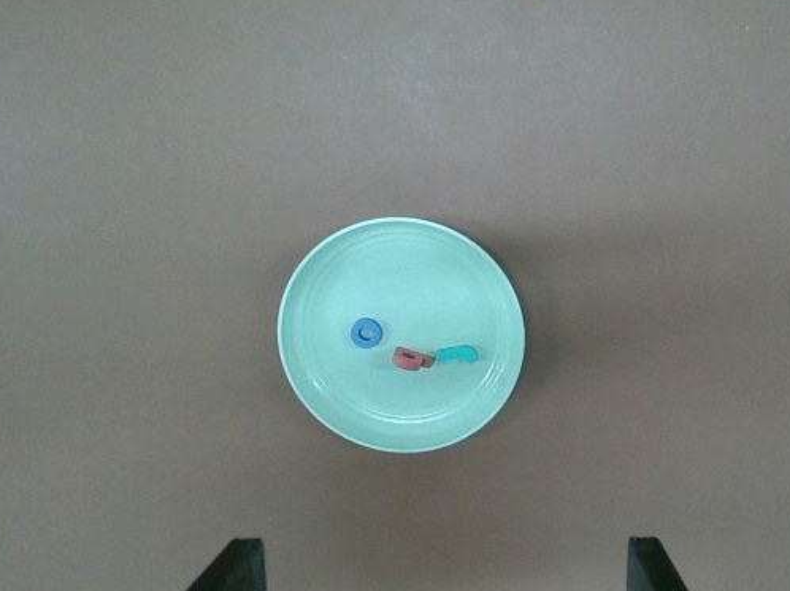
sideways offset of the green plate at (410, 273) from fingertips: left: 53 millimetres
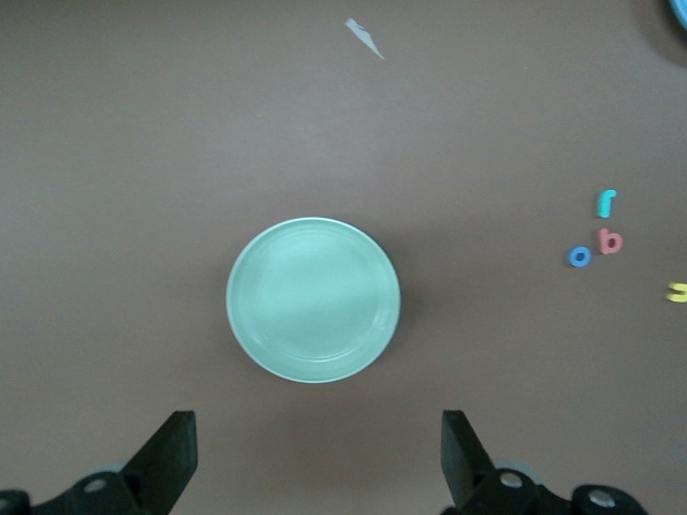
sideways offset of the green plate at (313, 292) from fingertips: left: 29 millimetres
